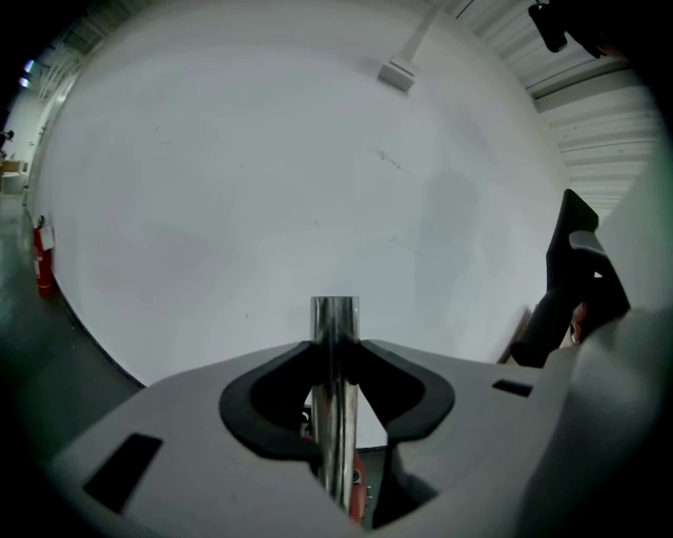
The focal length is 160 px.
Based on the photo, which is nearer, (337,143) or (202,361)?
(337,143)

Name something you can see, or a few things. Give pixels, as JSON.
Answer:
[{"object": "shiny metal vacuum wand", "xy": [334, 420]}]

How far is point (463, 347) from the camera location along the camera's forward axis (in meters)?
0.435

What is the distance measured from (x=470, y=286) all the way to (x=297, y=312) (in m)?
0.485

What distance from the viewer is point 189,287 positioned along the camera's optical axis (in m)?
0.273

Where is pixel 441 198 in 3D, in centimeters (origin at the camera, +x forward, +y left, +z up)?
(32.1, -25.1, 16.6)

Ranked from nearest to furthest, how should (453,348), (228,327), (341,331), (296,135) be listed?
1. (341,331)
2. (296,135)
3. (228,327)
4. (453,348)

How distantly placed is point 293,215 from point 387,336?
35.1 centimetres

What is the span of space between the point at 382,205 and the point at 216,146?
364 mm

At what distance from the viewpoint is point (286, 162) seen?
260 millimetres

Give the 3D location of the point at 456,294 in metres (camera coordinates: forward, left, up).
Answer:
(0.381, -0.340, -0.077)

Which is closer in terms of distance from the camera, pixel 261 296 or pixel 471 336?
pixel 261 296

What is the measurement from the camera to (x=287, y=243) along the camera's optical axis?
0.291 meters

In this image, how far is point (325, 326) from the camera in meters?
0.099

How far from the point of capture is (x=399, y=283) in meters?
0.343

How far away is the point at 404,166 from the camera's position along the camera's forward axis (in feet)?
0.966

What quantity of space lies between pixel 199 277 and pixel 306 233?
24.8 cm

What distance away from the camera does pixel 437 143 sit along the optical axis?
29.3cm
